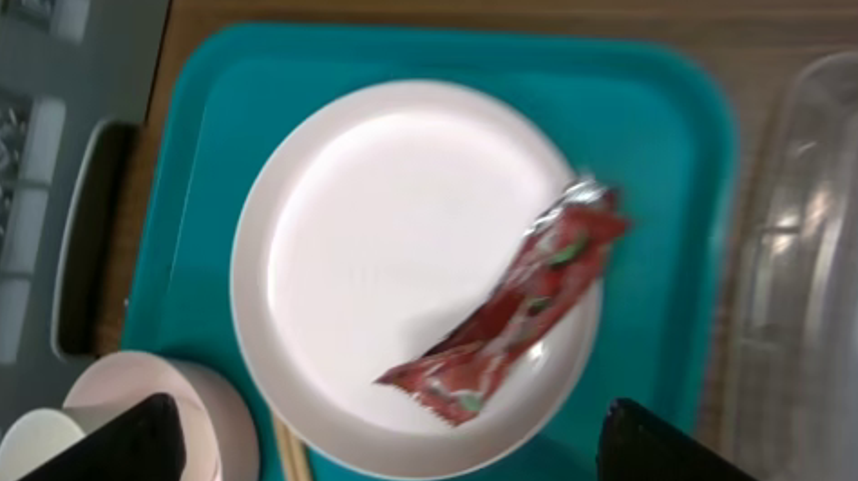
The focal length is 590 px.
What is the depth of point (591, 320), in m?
0.243
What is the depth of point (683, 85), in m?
0.247
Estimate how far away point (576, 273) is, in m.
0.241
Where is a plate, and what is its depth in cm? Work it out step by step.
Location: (406, 185)
Opposite edges: (365, 89), (457, 474)
Size in pixels = √((457 − 365)² + (474 − 89)²) = 396 px
Actual size ≈ 18.4 cm
Distance = focal length × actual size / size in pixels = 590 × 18.4 / 396 = 27.4 cm
